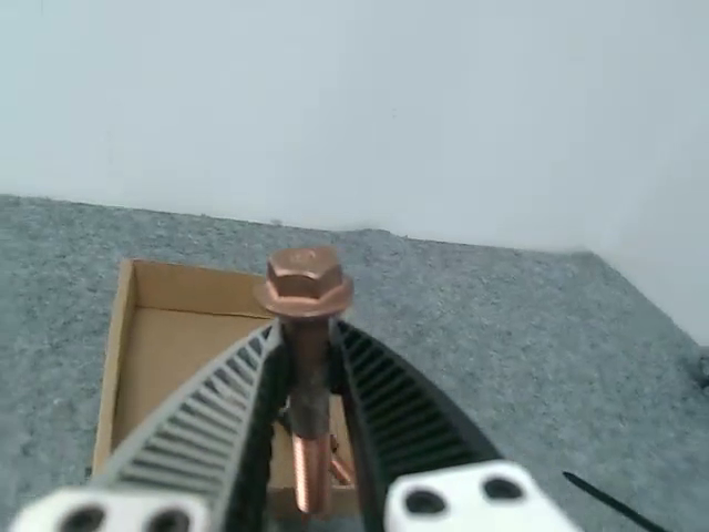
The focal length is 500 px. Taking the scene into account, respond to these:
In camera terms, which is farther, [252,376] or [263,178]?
[263,178]

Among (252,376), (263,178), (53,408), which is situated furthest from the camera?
(263,178)

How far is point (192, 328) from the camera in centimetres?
34.9

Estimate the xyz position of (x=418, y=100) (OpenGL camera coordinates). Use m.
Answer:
(0.063, 0.164, -0.486)

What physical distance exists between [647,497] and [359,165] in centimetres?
36.9

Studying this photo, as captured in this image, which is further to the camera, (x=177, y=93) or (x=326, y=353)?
(x=177, y=93)

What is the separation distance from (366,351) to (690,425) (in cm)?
45.5

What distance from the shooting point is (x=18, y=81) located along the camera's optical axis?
0.369m

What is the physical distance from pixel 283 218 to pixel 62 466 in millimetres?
319

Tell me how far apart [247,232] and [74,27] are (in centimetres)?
21.2

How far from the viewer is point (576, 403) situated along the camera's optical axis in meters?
0.413

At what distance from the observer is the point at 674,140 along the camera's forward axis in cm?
63.9

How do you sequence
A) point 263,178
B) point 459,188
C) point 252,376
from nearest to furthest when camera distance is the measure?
point 252,376, point 263,178, point 459,188

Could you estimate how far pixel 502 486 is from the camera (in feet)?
0.252

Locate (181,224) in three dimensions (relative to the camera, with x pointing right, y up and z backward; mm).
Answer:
(-159, 41, -462)

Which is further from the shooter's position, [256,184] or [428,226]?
[428,226]

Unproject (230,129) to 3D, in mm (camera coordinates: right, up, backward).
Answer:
(-109, 124, -445)

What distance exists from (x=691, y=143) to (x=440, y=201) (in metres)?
0.342

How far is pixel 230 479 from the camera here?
7.9 centimetres

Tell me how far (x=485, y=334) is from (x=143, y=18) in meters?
0.379

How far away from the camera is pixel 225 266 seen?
42.9cm

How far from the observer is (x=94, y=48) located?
0.373 metres

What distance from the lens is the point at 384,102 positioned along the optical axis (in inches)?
18.75
